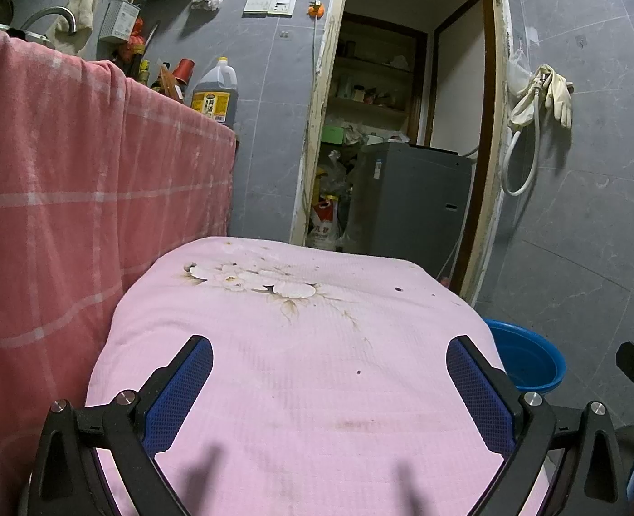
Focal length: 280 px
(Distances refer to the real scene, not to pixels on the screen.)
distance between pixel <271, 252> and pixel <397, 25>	2.35 meters
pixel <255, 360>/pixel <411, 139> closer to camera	pixel <255, 360>
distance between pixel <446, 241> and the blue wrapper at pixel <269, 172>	blue wrapper not visible
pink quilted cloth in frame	yes
